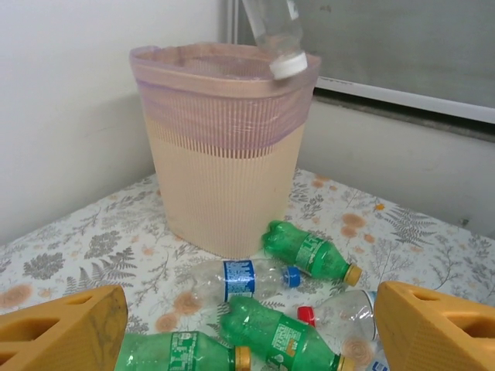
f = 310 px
Query: Would a 18 cm slot accommodate the bin at (225, 193) widthwise? Return a boolean.
Result: false
Query: camera to the bin at (225, 193) distance pls
I need it in cm.
Result: 43.9
Query: How long is the bin at (225, 193) in cm?
Result: 37.1
